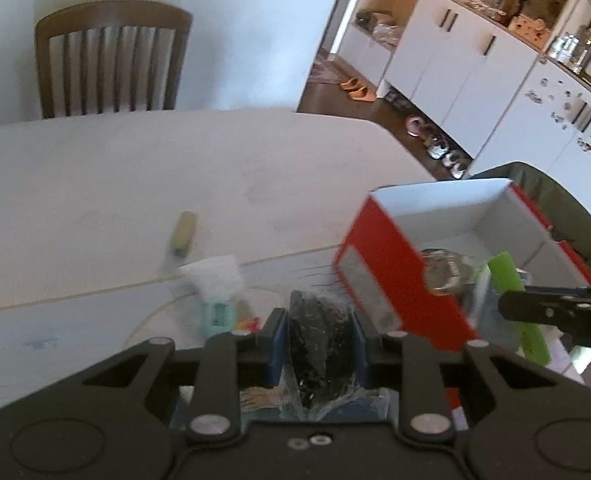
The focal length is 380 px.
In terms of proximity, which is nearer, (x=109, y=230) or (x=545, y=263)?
(x=109, y=230)

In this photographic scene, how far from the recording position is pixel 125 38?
2.895ft

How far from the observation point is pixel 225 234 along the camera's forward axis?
1.327 feet

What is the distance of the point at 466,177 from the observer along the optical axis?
2.136 metres

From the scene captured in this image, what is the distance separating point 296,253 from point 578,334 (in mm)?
311

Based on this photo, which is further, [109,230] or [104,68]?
[104,68]

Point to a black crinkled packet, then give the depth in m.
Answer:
(318, 339), 0.130 m

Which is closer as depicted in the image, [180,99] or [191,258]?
[191,258]

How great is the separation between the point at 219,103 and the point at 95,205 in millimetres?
1049

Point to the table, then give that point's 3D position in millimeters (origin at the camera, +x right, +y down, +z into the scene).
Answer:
(79, 189), at (-253, -57, 381)

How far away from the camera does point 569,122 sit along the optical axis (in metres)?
1.473

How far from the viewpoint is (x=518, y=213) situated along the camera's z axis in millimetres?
465

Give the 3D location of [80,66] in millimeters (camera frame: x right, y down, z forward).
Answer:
(-623, -485, 851)

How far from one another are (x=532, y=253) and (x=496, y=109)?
5.894 feet

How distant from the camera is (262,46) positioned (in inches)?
47.10

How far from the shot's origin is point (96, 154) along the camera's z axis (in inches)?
16.73

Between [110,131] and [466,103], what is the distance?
84.48 inches

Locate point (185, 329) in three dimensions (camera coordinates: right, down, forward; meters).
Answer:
(-0.099, 0.080, 0.318)

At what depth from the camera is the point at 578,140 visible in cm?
144.9
